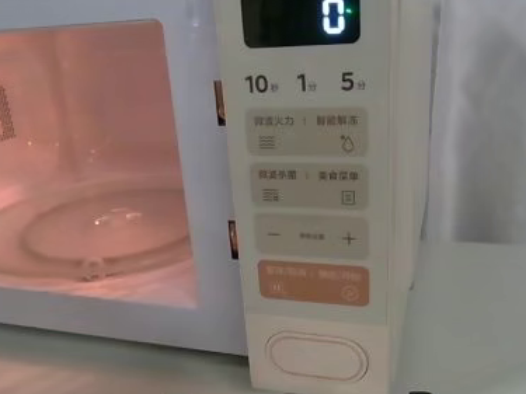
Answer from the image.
Question: how long the button is (cm)?
Answer: 5.8cm

